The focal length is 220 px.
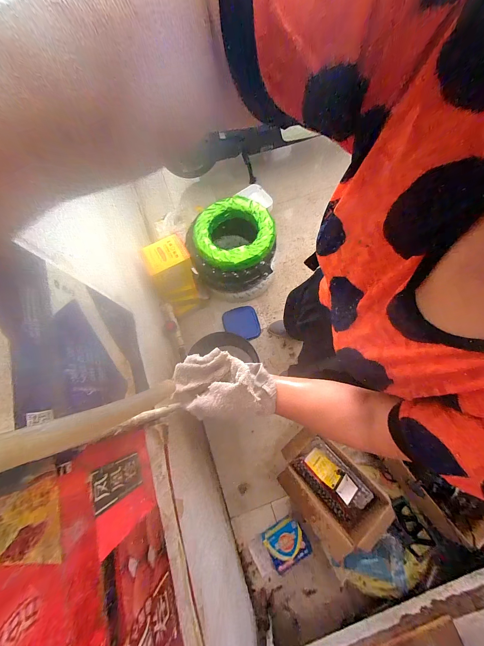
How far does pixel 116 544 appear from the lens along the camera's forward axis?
352 millimetres

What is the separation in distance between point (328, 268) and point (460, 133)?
0.16m

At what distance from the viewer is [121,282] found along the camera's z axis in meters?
0.97

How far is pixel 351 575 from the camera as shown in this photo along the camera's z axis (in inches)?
36.91

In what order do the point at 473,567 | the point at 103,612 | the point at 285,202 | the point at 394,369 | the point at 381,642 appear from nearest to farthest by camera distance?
the point at 394,369 → the point at 103,612 → the point at 381,642 → the point at 473,567 → the point at 285,202

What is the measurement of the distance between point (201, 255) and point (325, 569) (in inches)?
64.67

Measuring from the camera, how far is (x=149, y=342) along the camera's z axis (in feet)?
3.40

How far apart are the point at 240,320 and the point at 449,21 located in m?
1.24

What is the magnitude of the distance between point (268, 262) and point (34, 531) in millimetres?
1120

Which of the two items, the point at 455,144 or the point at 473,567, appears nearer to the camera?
the point at 455,144

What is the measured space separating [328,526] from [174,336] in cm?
100.2

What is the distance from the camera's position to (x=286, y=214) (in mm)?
1755

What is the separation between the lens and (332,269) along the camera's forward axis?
0.28 meters

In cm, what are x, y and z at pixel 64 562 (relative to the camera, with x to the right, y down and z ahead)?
(-21.5, 28.9, 27.0)

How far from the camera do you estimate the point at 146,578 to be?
1.311 feet

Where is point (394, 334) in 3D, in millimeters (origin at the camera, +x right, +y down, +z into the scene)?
(147, 11, 215)

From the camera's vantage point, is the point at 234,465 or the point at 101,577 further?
the point at 234,465

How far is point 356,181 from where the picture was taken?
197mm

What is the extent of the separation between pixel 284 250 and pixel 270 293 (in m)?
0.35

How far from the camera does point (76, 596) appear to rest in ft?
0.89

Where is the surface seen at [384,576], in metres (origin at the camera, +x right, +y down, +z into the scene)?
(0.600, 1.066, 0.941)

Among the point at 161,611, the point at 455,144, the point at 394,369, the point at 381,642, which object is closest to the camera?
the point at 455,144

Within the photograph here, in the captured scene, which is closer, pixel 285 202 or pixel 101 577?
pixel 101 577
